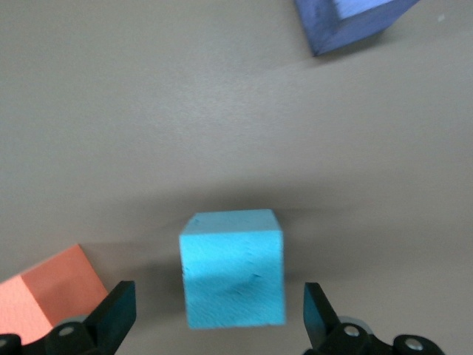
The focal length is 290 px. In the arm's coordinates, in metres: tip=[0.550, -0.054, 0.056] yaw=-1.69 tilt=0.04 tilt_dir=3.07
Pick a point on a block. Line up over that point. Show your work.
Block: at (232, 268)
Spot straight below the gripper: (221, 286)
Error right in the image ≈ 0.007 m
Error up in the image ≈ 0.010 m
Image right, in the arm's axes = (cos(yaw), sin(yaw)) = (cos(-1.69), sin(-1.69)) = (-0.119, -0.993)
Image up, in the arm's axes = (-sin(yaw), cos(yaw)) = (0.993, -0.119)
Move = error right × image right + error up × image up = 0.007 × (-0.119, -0.993) + 0.010 × (0.993, -0.119) = (0.009, -0.008) m
Target = tip + move = (0.550, -0.054) + (0.009, -0.008) = (0.559, -0.062) m
Distance to move = √(0.009² + (-0.008)²) = 0.012 m
Lined up before moving (within 0.02 m)? 0.012 < 0.02, so yes
